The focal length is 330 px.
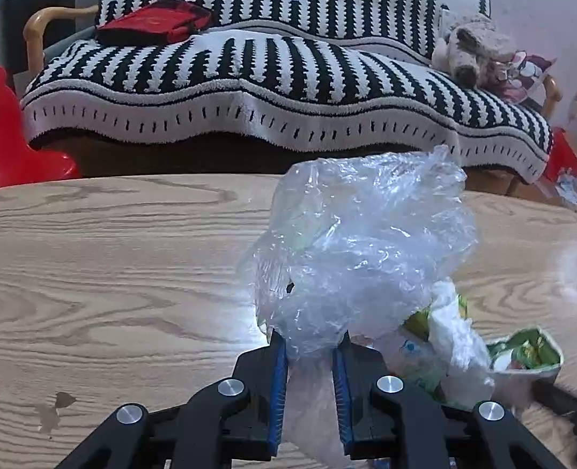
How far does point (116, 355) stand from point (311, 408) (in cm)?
17.5

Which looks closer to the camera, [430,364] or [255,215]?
[430,364]

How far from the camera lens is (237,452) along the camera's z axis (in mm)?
63

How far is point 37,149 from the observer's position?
2.178 ft

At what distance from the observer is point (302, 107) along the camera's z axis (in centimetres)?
72.4

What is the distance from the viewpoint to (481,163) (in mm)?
856

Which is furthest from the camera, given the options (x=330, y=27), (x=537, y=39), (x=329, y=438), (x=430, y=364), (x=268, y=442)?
(x=537, y=39)

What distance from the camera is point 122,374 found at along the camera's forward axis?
0.211 m

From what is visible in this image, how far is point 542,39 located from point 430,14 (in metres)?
0.946

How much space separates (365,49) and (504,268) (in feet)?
3.309

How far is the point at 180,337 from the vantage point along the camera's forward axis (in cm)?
24.2

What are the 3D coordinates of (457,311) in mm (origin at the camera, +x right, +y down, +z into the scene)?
(118, 54, 205)

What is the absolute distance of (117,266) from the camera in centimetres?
28.2

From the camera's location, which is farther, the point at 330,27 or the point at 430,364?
the point at 330,27

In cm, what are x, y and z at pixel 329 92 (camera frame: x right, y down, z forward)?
(9.3, -33.4, 71.9)

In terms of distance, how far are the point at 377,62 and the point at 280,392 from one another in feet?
3.124

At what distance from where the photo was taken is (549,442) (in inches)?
7.25

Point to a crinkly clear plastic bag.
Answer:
(369, 243)
